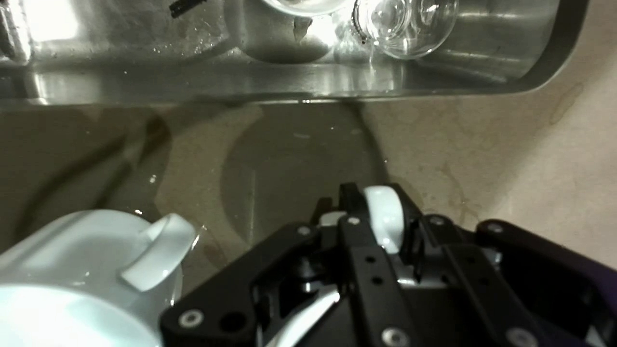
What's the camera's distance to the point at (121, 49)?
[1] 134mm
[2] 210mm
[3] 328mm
[3]
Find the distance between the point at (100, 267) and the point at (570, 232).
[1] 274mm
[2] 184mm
[1]
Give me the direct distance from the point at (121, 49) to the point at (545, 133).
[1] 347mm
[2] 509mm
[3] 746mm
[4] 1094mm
[1]
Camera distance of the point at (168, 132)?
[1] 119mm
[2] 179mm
[2]
